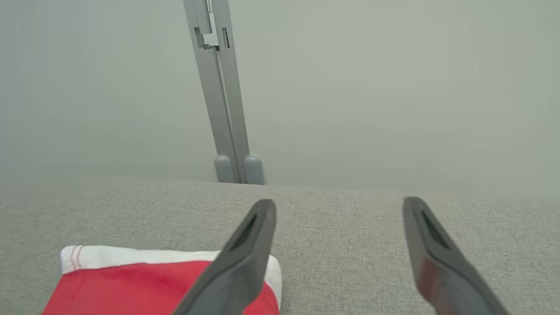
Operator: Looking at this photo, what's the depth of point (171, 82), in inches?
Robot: 27.1 in.
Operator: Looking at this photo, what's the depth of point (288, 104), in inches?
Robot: 26.1 in.
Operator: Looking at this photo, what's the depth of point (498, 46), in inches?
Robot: 21.1 in.
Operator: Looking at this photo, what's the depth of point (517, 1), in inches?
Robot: 19.6 in.
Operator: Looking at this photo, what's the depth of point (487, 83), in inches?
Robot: 22.3 in.
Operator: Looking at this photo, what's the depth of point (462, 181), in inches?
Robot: 26.6 in.
